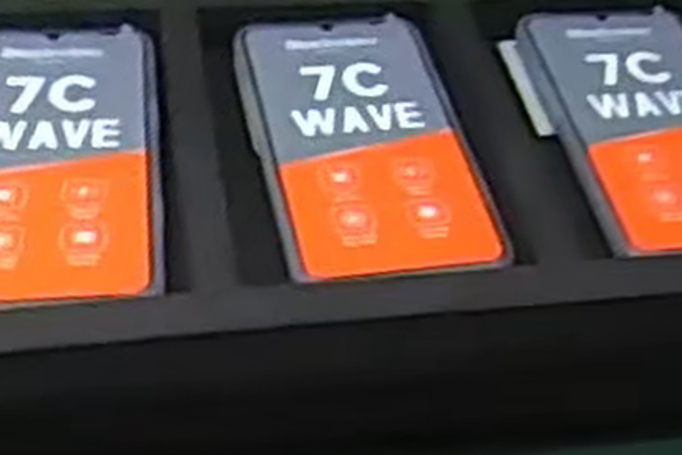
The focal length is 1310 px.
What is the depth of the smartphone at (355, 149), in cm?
50.5
